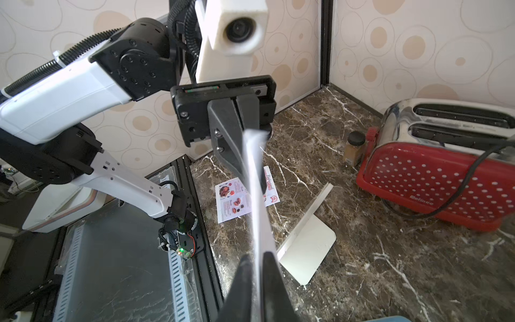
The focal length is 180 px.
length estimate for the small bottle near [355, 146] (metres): 0.102
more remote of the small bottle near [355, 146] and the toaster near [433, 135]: small bottle
